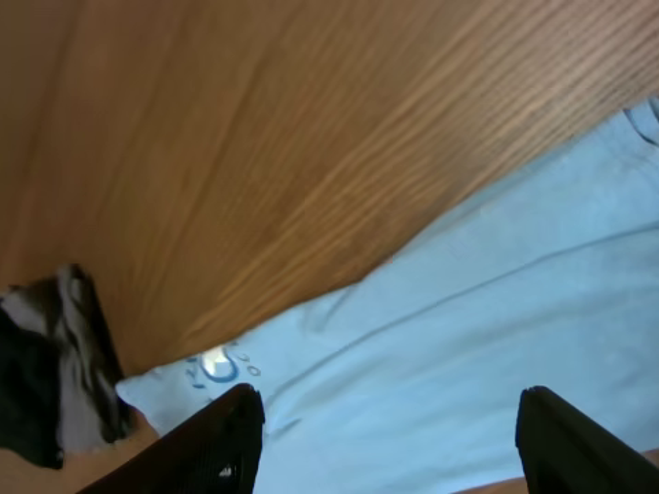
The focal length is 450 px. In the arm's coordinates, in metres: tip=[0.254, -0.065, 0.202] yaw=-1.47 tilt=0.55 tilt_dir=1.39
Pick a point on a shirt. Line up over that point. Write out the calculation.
Shirt: pixel (529, 342)
Spot straight below the gripper: (567, 218)
Offset right in the image ≈ -0.015 m
Offset up in the image ≈ -0.089 m
Image right, in the arm's axes = (cos(yaw), sin(yaw)) = (cos(-1.47), sin(-1.47)) = (0.101, -0.995)
Image up, in the arm's axes = (-sin(yaw), cos(yaw)) = (0.995, 0.101)
Move = offset right * image right + offset up * image up = -0.015 * (0.101, -0.995) + (-0.089) * (0.995, 0.101) = (-0.090, 0.006) m
New position = tip + move = (0.254, -0.065) + (-0.090, 0.006) = (0.164, -0.059) m
Length of the move = sqrt((-0.090)^2 + 0.006^2) = 0.090 m
Lined up to begin with (within 0.02 m)? 0.090 >= 0.02, so no
